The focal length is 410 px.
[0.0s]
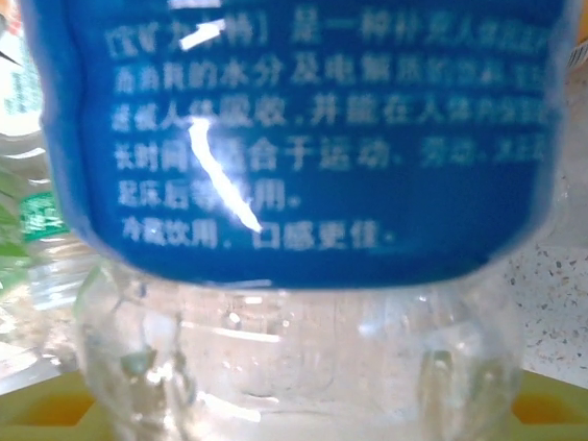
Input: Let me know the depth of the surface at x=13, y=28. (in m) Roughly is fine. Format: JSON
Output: {"answer_m": 0.16}
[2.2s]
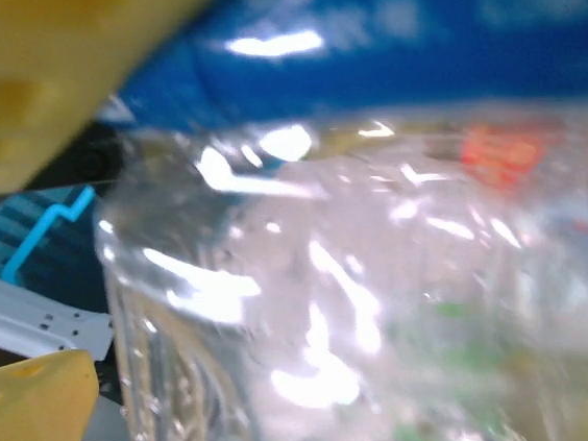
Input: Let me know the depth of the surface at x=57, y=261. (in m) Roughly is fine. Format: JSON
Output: {"answer_m": 0.70}
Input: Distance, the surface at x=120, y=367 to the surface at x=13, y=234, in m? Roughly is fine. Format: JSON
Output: {"answer_m": 0.38}
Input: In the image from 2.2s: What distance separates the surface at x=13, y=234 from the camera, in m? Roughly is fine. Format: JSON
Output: {"answer_m": 0.65}
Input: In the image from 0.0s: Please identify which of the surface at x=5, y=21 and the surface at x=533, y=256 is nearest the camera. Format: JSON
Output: {"answer": "surface at x=5, y=21"}
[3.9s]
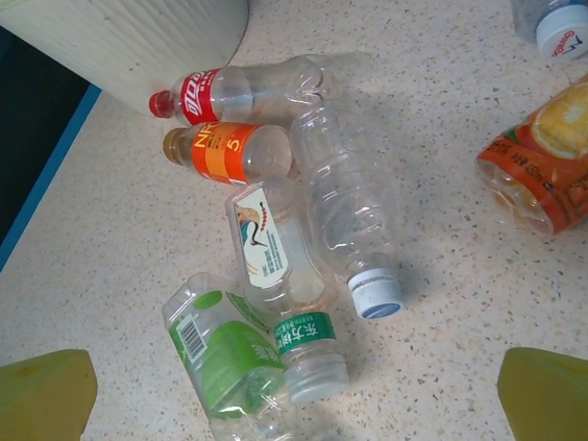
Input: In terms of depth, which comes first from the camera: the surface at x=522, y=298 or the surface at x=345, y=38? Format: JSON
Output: {"answer": "surface at x=522, y=298"}
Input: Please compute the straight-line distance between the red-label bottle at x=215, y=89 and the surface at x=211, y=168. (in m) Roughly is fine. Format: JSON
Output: {"answer_m": 0.08}
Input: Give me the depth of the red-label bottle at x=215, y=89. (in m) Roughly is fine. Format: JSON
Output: {"answer_m": 0.39}
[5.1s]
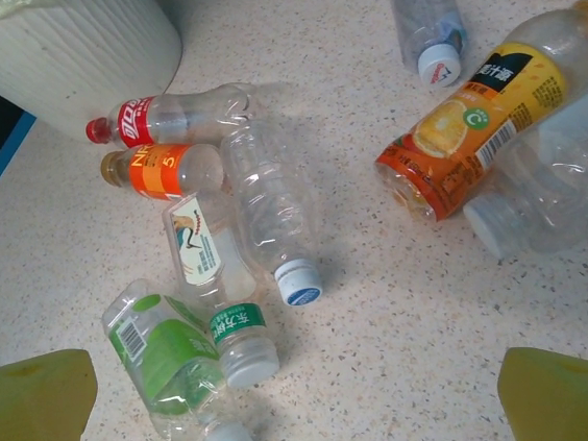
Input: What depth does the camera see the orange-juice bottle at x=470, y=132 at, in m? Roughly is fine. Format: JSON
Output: {"answer_m": 0.27}
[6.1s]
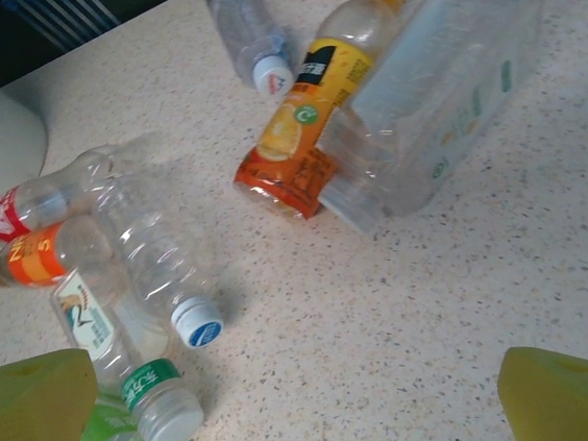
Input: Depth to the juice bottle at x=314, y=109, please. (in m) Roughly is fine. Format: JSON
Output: {"answer_m": 0.28}
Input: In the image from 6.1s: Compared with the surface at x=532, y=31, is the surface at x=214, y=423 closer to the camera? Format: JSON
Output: {"answer": false}
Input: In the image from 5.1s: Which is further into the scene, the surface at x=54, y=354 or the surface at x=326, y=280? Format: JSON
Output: {"answer": "surface at x=326, y=280"}
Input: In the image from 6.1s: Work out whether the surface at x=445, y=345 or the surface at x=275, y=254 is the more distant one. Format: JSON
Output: {"answer": "surface at x=275, y=254"}
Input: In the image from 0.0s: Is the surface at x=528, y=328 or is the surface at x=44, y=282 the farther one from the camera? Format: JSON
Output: {"answer": "surface at x=528, y=328"}
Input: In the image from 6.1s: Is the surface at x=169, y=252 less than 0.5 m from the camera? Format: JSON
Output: {"answer": true}
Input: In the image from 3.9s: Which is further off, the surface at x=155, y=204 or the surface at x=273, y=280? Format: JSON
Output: {"answer": "surface at x=155, y=204"}
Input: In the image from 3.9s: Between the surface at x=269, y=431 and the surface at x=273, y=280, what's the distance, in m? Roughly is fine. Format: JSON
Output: {"answer_m": 0.09}
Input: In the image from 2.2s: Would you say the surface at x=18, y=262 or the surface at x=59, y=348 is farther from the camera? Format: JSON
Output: {"answer": "surface at x=18, y=262"}
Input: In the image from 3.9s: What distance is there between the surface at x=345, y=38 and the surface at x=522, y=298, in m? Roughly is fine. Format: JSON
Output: {"answer_m": 0.30}
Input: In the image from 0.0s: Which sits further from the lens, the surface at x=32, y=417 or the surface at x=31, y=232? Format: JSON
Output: {"answer": "surface at x=31, y=232"}
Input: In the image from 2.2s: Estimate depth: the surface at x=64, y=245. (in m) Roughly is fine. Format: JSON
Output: {"answer_m": 0.69}
